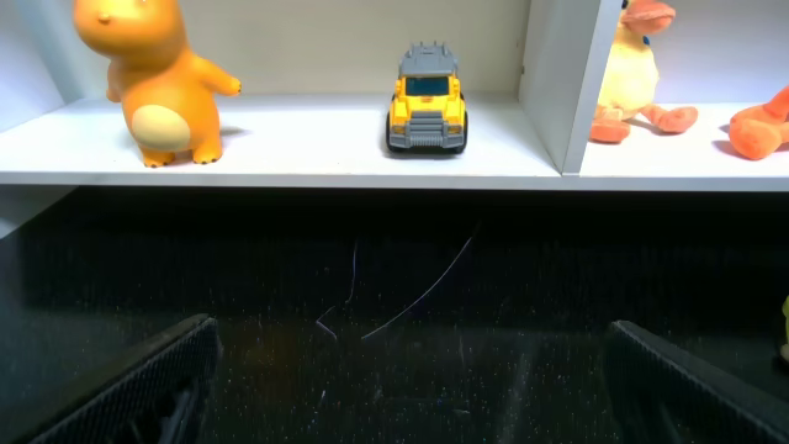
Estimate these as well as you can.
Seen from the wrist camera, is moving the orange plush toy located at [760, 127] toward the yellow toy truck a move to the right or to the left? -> left
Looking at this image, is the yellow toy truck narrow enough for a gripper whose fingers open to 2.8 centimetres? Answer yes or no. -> no
